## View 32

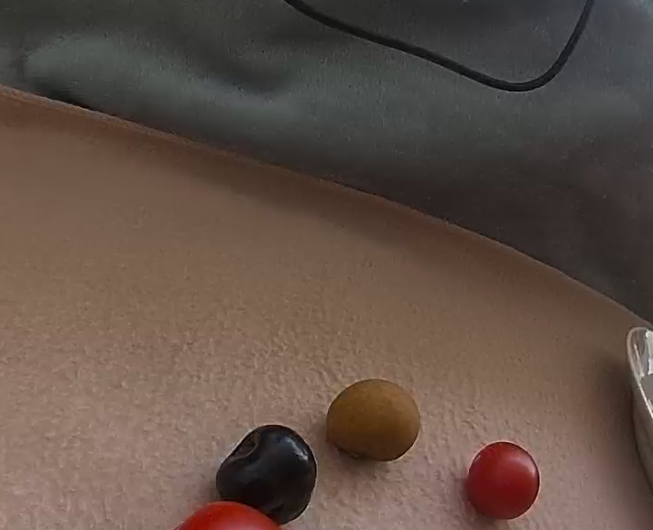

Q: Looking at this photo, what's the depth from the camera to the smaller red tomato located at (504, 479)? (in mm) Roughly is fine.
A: 165 millimetres
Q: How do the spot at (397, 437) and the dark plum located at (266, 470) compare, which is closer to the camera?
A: the dark plum located at (266, 470)
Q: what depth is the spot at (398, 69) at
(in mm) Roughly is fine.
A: 246 millimetres
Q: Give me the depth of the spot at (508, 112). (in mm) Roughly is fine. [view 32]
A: 255 millimetres
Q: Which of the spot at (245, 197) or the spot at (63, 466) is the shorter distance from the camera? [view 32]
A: the spot at (63, 466)
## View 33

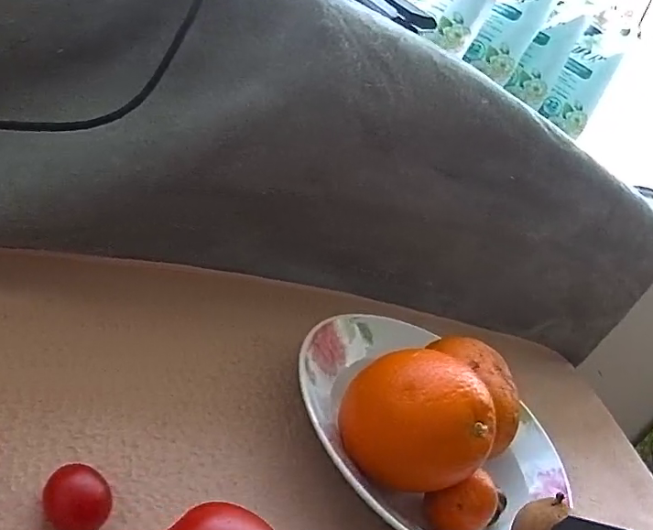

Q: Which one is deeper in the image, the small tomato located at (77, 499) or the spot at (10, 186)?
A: the spot at (10, 186)
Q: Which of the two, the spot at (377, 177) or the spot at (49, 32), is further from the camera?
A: the spot at (377, 177)
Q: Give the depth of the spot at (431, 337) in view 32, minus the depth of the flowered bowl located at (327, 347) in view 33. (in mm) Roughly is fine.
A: -71 millimetres
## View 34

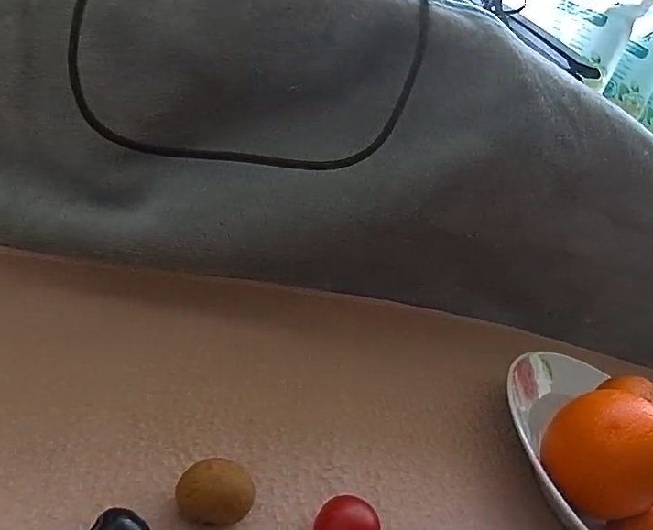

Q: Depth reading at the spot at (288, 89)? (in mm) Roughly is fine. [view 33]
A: 277 millimetres
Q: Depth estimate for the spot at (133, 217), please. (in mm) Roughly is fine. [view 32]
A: 203 millimetres
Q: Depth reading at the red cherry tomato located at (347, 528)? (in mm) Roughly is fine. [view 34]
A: 186 millimetres
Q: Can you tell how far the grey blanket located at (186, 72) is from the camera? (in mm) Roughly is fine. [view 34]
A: 242 millimetres
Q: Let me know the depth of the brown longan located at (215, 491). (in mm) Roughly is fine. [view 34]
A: 178 millimetres
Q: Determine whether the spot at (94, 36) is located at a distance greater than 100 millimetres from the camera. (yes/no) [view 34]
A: yes
